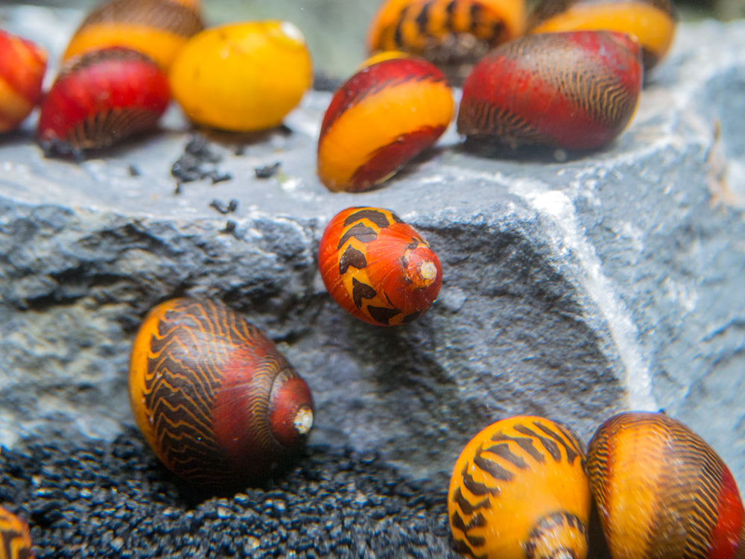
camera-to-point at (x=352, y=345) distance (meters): 0.078
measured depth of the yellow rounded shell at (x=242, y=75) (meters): 0.087
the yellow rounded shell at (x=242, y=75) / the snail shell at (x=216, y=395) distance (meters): 0.041
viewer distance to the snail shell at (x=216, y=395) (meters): 0.068
